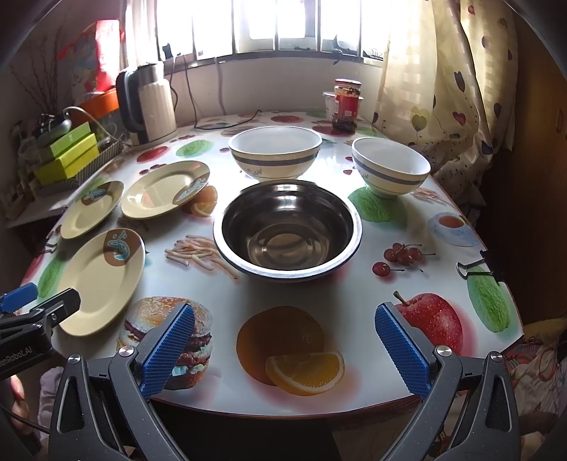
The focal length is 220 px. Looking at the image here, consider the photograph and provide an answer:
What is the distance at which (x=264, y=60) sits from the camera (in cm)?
52.8

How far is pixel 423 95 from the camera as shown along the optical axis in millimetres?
408

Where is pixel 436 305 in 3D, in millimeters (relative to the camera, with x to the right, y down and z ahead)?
(142, 60, 159)

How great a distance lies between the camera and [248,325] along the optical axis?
159mm

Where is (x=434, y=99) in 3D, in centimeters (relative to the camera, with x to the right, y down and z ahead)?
(44.8, -42.1, 42.5)

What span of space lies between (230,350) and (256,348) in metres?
0.020

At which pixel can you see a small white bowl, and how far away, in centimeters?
(390, 172), 21.5 centimeters

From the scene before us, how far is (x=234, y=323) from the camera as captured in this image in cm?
16.0

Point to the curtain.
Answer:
[443, 89]

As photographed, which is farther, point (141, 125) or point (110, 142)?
point (110, 142)

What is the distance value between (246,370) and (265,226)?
141 millimetres

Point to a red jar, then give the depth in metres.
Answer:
(347, 106), 0.434 metres

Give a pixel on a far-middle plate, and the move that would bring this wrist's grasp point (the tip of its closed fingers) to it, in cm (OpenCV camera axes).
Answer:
[165,190], offset (-17.8, -11.3, 15.7)

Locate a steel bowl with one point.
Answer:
(287, 231)

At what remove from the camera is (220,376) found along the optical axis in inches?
5.09

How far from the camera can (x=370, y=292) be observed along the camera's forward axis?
0.578 feet

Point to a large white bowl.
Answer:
[275, 153]

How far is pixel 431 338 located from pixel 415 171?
22.2 cm

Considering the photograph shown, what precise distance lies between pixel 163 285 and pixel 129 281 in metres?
0.040

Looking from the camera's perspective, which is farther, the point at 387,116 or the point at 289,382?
the point at 387,116

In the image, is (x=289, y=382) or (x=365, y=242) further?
(x=365, y=242)

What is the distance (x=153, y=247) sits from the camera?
21.7cm

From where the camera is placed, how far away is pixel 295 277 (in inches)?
5.68
